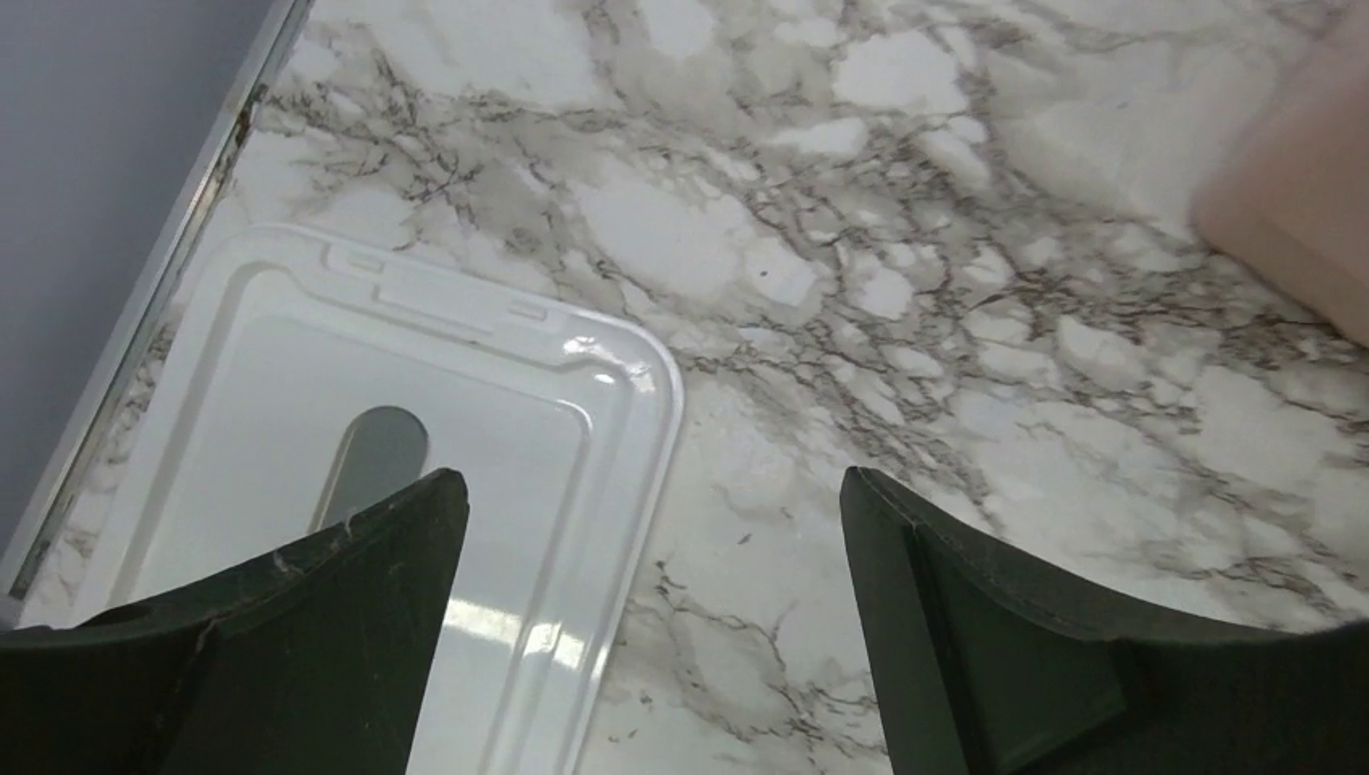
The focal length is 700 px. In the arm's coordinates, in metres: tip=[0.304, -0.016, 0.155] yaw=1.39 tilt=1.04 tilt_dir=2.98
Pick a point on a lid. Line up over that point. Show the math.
Lid: pixel (364, 364)
Spot straight below the gripper: (681, 497)
Gap right in the image ≈ -0.130 m
Gap up in the image ≈ 0.055 m
Image right, in the arm's axes = (cos(yaw), sin(yaw)) = (cos(1.39), sin(1.39)) = (0.180, 0.984)
Image up, in the arm's axes = (-sin(yaw), cos(yaw)) = (-0.984, 0.180)
Move = gap right × image right + gap up × image up = -0.130 × (0.180, 0.984) + 0.055 × (-0.984, 0.180) = (-0.078, -0.118) m
New position = tip + move = (0.304, -0.016) + (-0.078, -0.118) = (0.226, -0.134) m
Distance to move = √((-0.078)² + (-0.118)²) = 0.141 m
Lined up before the move (within 0.02 m)? 0.141 ≥ 0.02, so no
